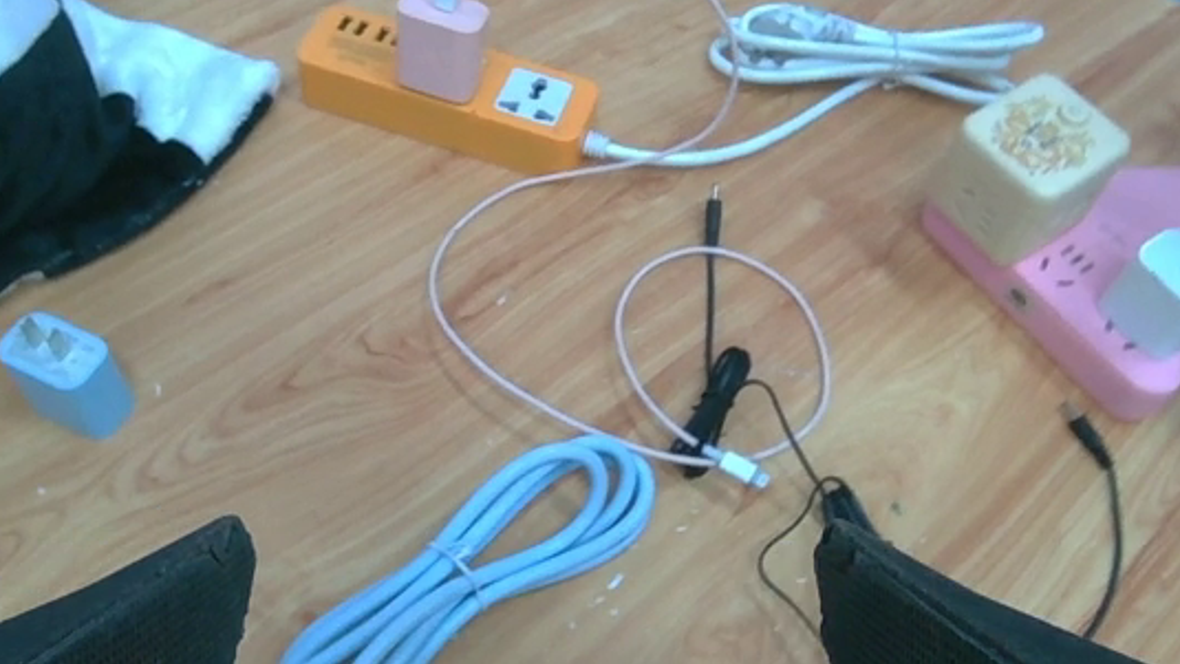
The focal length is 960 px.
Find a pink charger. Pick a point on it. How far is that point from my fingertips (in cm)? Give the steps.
Where the fingertips would meet: pixel (526, 532), depth ≈ 14.9 cm
Pink charger: pixel (442, 38), depth ≈ 45.6 cm
Ahead = object depth − fingertip depth = 45.6 − 14.9 = 30.7 cm
Right of the fingertips ≈ -4.2 cm
Down from the fingertips ≈ -19.8 cm
Distance = √(ahead² + right² + down²) = √(30.7² + (-4.2)² + (-19.8)²) = 36.8 cm
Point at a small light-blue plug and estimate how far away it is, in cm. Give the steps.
Pixel: (69, 378)
Edges: (27, 316), (112, 434)
Apparent size = √((112 − 27)² + (434 − 316)²) = 145 px
True size ≈ 6.0 cm
Depth = focal length × true size / apparent size = 960 × 6.0 / 145 = 39.7 cm
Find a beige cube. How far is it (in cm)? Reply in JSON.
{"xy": [1046, 140], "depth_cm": 42.0}
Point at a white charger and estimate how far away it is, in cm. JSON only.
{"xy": [1174, 287], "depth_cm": 40.1}
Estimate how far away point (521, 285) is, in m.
0.470
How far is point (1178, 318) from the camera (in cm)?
40.6
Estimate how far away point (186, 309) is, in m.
0.447
